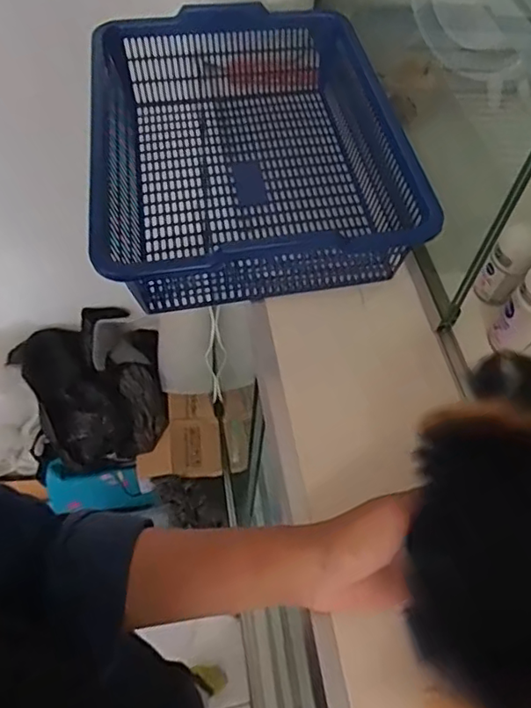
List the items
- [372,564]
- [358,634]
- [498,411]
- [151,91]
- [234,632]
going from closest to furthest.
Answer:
[498,411]
[372,564]
[358,634]
[151,91]
[234,632]

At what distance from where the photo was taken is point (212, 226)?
0.542 meters

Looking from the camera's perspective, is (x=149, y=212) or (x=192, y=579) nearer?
(x=192, y=579)

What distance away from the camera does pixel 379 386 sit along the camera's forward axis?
1.611 feet

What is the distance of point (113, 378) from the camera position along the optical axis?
1.351 m

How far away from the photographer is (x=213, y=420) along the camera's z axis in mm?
1385

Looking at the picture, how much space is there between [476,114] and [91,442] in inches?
40.60

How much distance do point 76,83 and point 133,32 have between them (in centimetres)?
54.8

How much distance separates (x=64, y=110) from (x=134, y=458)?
76.9cm

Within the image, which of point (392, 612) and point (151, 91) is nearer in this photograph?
point (392, 612)

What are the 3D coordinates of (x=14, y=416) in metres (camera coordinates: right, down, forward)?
(-0.541, 0.128, 1.312)

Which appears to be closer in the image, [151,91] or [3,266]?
[151,91]

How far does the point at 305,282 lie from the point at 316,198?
12.2 centimetres

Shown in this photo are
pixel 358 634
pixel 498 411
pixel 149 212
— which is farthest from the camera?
pixel 149 212

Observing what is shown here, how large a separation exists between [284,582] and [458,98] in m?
0.592

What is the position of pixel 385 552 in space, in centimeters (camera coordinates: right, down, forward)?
(7.1, 11.3, 34.0)

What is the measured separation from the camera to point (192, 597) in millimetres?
384

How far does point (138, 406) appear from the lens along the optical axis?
4.394ft

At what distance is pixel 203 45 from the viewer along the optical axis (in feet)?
1.961

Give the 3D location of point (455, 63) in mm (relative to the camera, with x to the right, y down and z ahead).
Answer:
(242, -369, 658)

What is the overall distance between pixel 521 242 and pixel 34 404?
44.87 inches

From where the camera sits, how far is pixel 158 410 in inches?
53.45

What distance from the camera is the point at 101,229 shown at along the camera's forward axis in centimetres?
43.1
